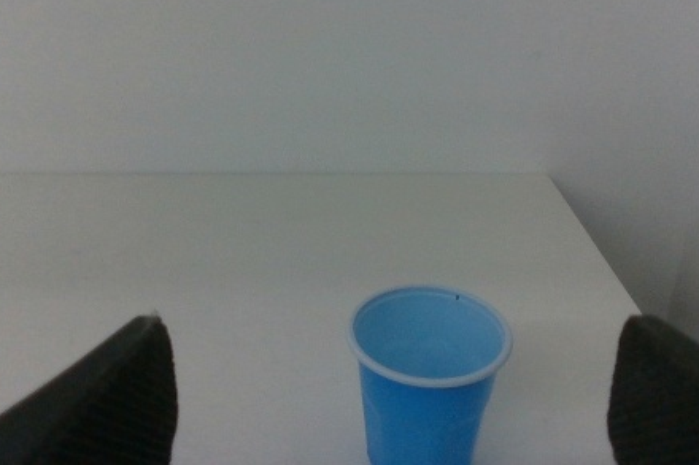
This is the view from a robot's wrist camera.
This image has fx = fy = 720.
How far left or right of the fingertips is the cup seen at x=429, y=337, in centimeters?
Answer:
Right 3 centimeters
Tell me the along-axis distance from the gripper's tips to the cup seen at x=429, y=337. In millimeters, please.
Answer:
195 millimeters
